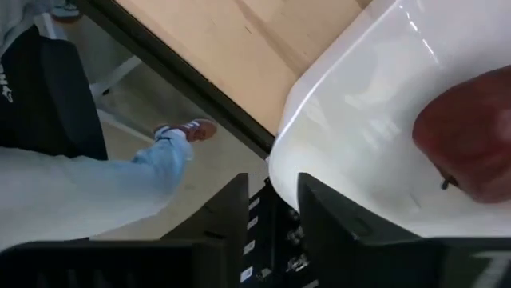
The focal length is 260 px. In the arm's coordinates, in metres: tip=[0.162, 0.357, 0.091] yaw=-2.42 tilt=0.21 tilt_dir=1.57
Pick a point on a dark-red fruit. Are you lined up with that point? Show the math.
Dark-red fruit: at (471, 152)
Where the gripper would land: (287, 115)
Gap right in the picture ≈ 0.104 m
Gap up in the picture ≈ -0.004 m
Picture right, in the arm's axes = (cos(yaw), sin(yaw)) = (cos(-2.42), sin(-2.42)) = (-0.751, -0.661)
Picture up, in the arm's axes = (-sin(yaw), cos(yaw)) = (0.661, -0.751)
Move = gap right × picture right + gap up × picture up = 0.104 × (-0.751, -0.661) + (-0.004) × (0.661, -0.751) = (-0.081, -0.066) m
Goal = tip + move = (0.162, 0.357) + (-0.081, -0.066) = (0.081, 0.291) m
Distance to move = √((-0.081)² + (-0.066)²) = 0.104 m
Lined up (within 0.02 m)? 0.104 ≥ 0.02, so no
